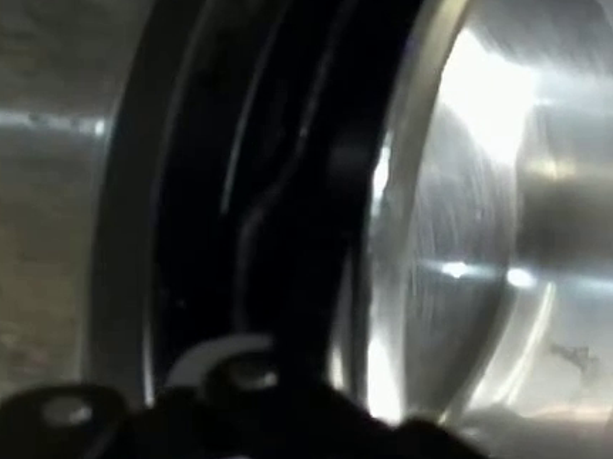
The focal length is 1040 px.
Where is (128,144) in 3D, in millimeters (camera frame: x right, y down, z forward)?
(-26, -13, 163)

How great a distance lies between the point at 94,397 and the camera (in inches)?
4.49

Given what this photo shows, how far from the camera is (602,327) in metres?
0.315

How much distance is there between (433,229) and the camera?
1.035 ft

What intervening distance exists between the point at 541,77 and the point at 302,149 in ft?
0.564

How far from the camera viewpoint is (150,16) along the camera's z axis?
0.172 metres

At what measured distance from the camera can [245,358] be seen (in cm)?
12.0

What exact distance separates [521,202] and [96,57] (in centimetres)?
17.4

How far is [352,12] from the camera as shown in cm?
16.3

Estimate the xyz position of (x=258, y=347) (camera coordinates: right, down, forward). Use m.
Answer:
(-0.005, 0.014, 0.124)

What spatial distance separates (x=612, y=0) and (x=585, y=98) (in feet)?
0.116

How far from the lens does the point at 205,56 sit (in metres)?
0.159

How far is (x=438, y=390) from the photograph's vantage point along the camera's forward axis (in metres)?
0.323

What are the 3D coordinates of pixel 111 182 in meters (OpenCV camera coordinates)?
(-0.029, -0.007, 0.164)

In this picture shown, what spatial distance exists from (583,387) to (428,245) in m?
0.064

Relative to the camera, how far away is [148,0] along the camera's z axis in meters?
0.176

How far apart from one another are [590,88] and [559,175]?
0.031 meters

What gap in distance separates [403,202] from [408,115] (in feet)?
0.042
